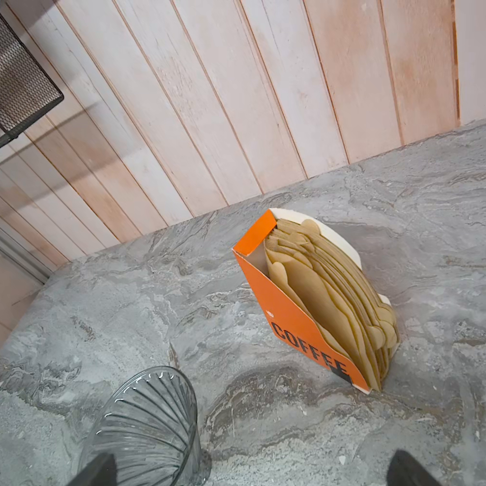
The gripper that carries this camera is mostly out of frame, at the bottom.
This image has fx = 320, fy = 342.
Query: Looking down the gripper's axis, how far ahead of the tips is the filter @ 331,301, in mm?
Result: Roughly 158 millimetres
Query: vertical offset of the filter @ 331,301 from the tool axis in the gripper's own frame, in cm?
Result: Down: 3.7 centimetres
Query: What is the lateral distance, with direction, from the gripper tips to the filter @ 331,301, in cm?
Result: Right: 6.6 centimetres
